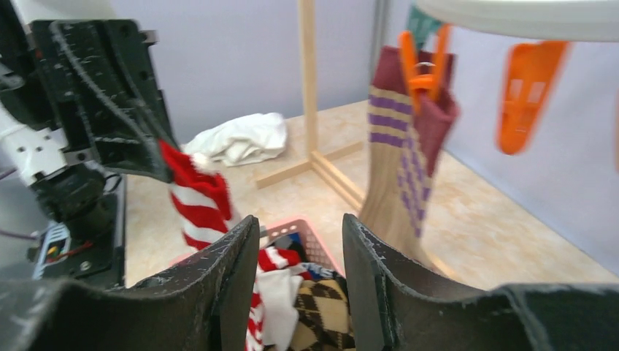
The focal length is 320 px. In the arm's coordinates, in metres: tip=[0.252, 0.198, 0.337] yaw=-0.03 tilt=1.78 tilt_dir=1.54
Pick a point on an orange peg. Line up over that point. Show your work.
Orange peg: at (533, 58)
Where the gripper would land: below the picture
Offset right in the picture ≈ 0.112 m
Offset up in the picture ≈ 0.047 m
Picture right, in the arm's axes = (cos(yaw), sin(yaw)) = (cos(-0.03), sin(-0.03)) = (1.000, -0.030)
Picture up, in the arm's axes = (-sin(yaw), cos(yaw)) = (0.030, 1.000)
Move = offset right × picture right + offset up × picture up = 0.112 × (1.000, -0.030) + 0.047 × (0.030, 1.000) = (0.113, 0.044) m
Goal = tip + move = (0.252, 0.198) + (0.113, 0.044) = (0.365, 0.242) m
Length of the move = √(0.113² + 0.044²) = 0.121 m
Lined up already (within 0.02 m)? 0.121 ≥ 0.02, so no
